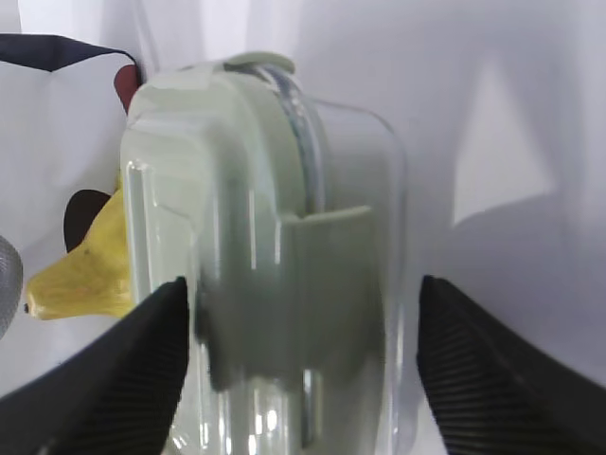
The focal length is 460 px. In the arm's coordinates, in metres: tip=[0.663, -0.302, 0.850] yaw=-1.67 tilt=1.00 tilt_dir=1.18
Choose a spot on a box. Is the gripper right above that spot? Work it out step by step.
Box: pixel (283, 285)
Going straight down, the gripper lands at: (300, 307)
Error right in the picture: about 0.016 m (measured in the arm's xy plane; from this camera angle, the point appears left of the landing spot)
Error up in the picture: about 0.014 m
Picture right, in the arm's axes = (cos(yaw), sin(yaw)) = (cos(-1.67), sin(-1.67)) = (-0.099, -0.995)
Picture up, in the arm's axes = (-sin(yaw), cos(yaw)) = (0.995, -0.099)
Move = error right * picture right + error up * picture up = 0.016 * (-0.099, -0.995) + 0.014 * (0.995, -0.099) = (0.012, -0.017) m
New position = tip + move = (0.663, -0.302) + (0.012, -0.017) = (0.675, -0.319) m
Distance to move = sqrt(0.012^2 + (-0.017)^2) = 0.021 m
Lined up (within 0.02 m)? 0.021 >= 0.02, so no
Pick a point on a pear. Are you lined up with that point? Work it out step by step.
Pear: pixel (84, 271)
Going straight down, the gripper lands at: (300, 307)
Error right in the picture: about -0.134 m
Error up in the picture: about -0.020 m (measured in the arm's xy plane; from this camera angle, the point appears above the landing spot)
Picture right, in the arm's axes = (cos(yaw), sin(yaw)) = (cos(-1.67), sin(-1.67)) = (-0.099, -0.995)
Picture up, in the arm's axes = (-sin(yaw), cos(yaw)) = (0.995, -0.099)
Move = error right * picture right + error up * picture up = -0.134 * (-0.099, -0.995) + (-0.020) * (0.995, -0.099) = (-0.007, 0.135) m
New position = tip + move = (0.663, -0.302) + (-0.007, 0.135) = (0.656, -0.167) m
Distance to move = sqrt((-0.007)^2 + 0.135^2) = 0.135 m
Lined up (within 0.02 m)? 0.135 >= 0.02, so no
